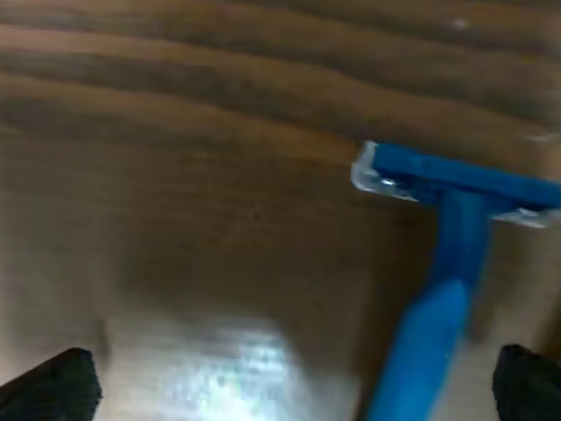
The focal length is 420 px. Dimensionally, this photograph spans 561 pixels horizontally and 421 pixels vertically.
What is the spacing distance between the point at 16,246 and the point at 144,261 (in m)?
0.030

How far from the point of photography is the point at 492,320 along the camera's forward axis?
10.1 centimetres

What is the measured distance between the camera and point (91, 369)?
94mm

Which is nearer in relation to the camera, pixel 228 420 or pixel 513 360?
pixel 513 360

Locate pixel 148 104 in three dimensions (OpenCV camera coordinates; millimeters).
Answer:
(-28, -23, 90)

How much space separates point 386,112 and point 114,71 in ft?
0.191

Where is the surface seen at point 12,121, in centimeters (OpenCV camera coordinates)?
(-5.8, -1.9, 9.1)

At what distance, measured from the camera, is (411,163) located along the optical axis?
0.290 ft

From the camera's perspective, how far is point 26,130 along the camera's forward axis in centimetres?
9.1

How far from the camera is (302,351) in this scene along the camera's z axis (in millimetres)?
103

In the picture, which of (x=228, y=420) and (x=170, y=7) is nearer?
(x=170, y=7)

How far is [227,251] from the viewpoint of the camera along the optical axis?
0.097 metres

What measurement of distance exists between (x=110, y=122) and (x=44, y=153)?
17 millimetres

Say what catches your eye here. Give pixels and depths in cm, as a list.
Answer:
- razor (457, 245): 8.6 cm

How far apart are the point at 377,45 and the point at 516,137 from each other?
0.037 meters

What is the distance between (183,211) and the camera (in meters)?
0.095

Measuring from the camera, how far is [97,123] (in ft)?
0.299
